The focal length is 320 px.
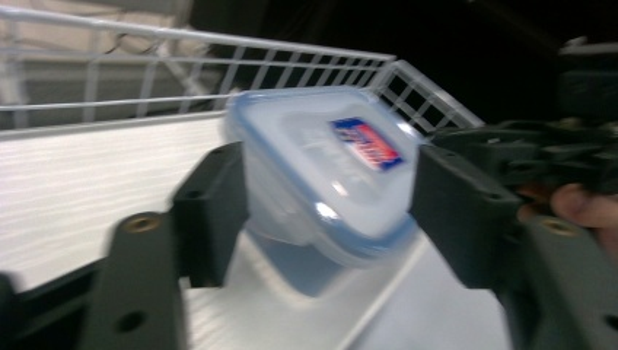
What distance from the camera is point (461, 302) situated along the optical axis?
513 millimetres

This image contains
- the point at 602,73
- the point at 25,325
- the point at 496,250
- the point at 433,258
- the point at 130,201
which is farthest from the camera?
the point at 433,258

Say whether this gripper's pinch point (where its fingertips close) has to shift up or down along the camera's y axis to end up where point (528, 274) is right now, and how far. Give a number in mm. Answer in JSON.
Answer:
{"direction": "down", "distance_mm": 20}

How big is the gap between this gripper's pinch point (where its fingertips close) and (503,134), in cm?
18.2

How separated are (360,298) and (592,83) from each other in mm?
323

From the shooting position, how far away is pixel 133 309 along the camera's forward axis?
0.171 ft

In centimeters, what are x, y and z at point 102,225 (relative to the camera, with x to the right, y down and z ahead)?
(-20.9, 5.1, 31.8)

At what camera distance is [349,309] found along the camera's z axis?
389mm

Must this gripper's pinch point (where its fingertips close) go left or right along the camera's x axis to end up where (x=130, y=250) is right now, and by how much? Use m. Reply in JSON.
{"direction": "left", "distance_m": 0.048}

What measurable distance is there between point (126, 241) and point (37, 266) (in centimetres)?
28.3

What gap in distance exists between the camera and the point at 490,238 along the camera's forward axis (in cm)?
8.3

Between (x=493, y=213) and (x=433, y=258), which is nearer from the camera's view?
(x=493, y=213)

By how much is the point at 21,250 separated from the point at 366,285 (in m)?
0.373

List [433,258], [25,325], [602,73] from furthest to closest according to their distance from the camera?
[433,258] → [602,73] → [25,325]

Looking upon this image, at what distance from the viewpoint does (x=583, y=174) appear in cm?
17.6

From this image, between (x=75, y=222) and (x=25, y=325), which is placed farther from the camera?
(x=75, y=222)

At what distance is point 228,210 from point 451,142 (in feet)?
0.597

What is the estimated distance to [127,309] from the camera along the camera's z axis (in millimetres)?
52

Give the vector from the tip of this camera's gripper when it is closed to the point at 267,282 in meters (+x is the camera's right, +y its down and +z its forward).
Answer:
(-0.057, 0.118, 0.244)

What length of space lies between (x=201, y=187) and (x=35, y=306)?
0.136ft

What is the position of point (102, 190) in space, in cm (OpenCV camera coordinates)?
(-22.7, 1.6, 34.5)

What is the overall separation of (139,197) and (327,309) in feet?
0.825

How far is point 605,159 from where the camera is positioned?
169 mm

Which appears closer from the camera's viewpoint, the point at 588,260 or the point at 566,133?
the point at 588,260

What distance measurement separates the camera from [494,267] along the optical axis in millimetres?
86

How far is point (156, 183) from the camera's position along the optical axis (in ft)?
1.257

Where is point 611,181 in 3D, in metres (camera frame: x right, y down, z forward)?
(0.166, 0.003, 0.172)
